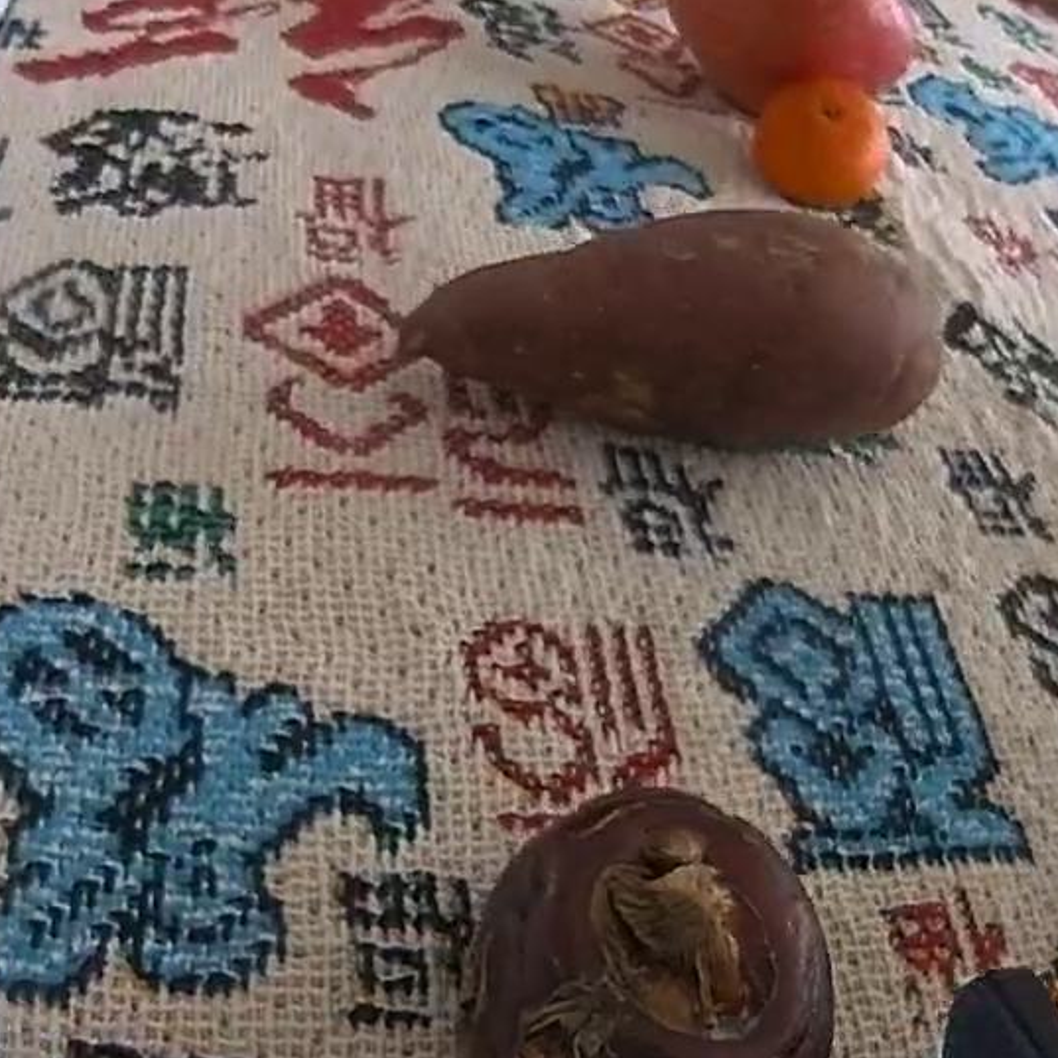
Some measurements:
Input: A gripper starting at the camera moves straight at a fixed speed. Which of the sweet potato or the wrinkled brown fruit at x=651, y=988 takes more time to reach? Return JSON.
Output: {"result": "the sweet potato"}
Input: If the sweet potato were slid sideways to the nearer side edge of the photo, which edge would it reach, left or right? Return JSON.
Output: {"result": "right"}
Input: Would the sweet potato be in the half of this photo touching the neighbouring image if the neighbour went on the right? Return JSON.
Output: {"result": "yes"}
